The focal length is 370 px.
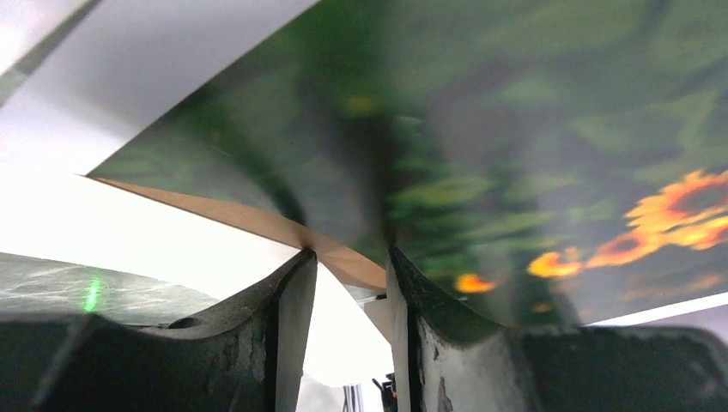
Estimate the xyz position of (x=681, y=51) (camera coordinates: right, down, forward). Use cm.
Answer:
(5.8, -2.8, 6.6)

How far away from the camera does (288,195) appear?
10.1 centimetres

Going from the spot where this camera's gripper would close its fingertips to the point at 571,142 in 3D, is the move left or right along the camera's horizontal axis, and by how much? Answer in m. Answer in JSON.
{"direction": "right", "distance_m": 0.059}

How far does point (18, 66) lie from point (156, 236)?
7.2cm

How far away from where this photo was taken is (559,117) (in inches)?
3.24

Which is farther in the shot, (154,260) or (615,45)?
(154,260)

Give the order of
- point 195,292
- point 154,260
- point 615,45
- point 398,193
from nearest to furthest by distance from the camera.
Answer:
1. point 615,45
2. point 398,193
3. point 154,260
4. point 195,292

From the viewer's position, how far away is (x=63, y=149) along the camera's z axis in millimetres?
71

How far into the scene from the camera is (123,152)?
0.245 ft

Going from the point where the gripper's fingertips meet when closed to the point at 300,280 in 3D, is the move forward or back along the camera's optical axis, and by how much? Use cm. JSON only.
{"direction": "back", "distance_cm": 2.9}

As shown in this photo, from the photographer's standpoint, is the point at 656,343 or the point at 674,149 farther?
the point at 674,149

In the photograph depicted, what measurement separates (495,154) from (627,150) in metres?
0.039

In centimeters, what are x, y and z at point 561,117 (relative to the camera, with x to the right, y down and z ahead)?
(4.5, -2.0, 8.2)

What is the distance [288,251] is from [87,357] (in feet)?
0.366

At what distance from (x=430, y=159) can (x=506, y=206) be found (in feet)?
0.154

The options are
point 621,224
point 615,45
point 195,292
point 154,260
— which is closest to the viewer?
point 615,45

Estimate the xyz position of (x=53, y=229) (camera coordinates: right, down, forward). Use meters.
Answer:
(-0.087, 0.006, 0.103)

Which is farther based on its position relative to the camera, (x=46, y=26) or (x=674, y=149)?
(x=674, y=149)

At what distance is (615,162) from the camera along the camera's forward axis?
0.346 ft

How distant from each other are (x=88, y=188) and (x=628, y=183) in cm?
15.5

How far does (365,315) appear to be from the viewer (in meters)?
0.211

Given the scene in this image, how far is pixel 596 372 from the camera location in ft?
0.102

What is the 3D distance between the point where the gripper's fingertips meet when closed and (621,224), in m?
0.116

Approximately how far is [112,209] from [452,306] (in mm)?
90

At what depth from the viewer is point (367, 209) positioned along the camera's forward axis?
0.381ft

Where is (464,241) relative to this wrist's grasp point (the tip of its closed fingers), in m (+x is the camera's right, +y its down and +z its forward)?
(0.048, -0.004, 0.002)

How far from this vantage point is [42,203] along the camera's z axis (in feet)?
0.294
